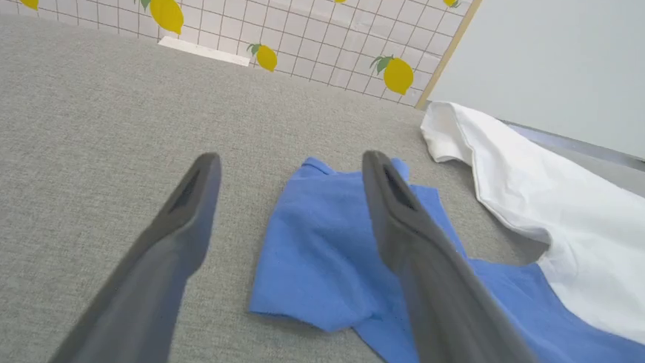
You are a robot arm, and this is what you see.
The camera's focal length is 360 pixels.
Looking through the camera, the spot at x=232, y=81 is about 351 millimeters away.
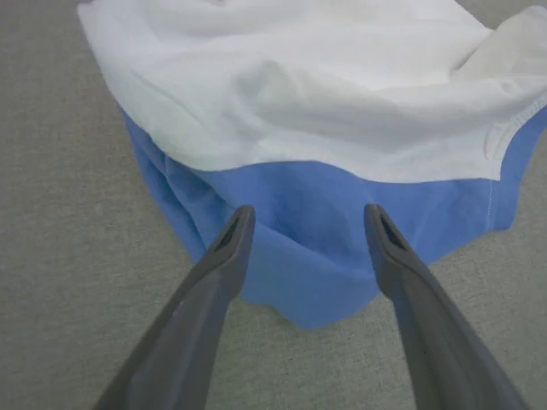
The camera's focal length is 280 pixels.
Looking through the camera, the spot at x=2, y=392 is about 129 millimeters away.
